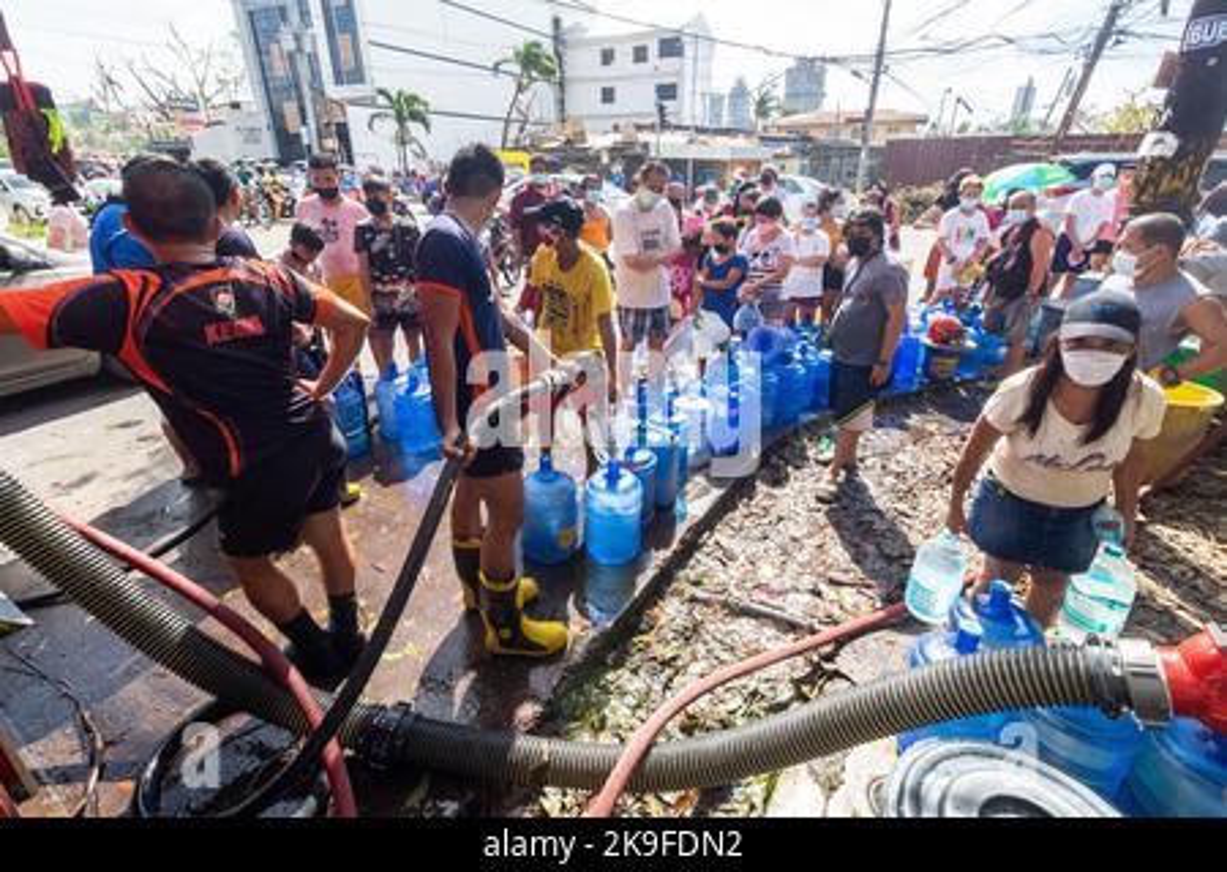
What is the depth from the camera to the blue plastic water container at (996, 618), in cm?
203.3
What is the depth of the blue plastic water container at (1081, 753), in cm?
175.7
